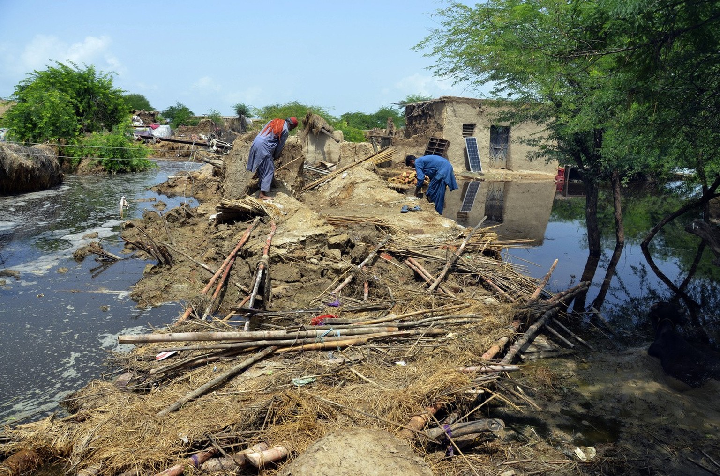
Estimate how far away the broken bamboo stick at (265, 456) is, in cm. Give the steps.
Edges: (248, 462), (289, 450)
Physical size ≈ 27.6 cm
Apparent size = √((289 - 248)² + (462 - 450)²) = 43 px
Focal length ≈ 470 px
Depth = focal length · physical size / apparent size = 470 · 27.6 / 43 = 301.7 cm
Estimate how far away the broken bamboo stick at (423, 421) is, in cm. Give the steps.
Edges: (437, 402), (402, 438)
Physical size ≈ 36.7 cm
Apparent size = √((437 - 402)² + (438 - 402)²) = 50 px
Depth = focal length · physical size / apparent size = 470 · 36.7 / 50 = 345.0 cm
